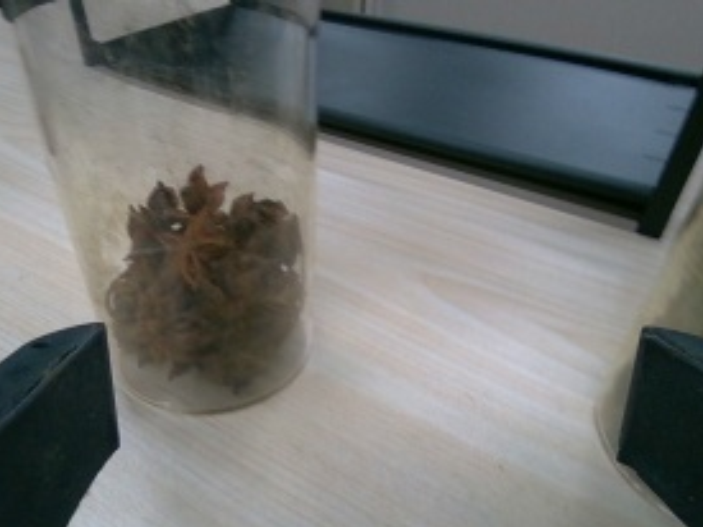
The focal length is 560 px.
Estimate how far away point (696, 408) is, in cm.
7.7
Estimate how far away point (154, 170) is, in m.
0.116
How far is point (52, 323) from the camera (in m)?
0.188
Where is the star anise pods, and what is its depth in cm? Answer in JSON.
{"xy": [210, 287], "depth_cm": 13.6}
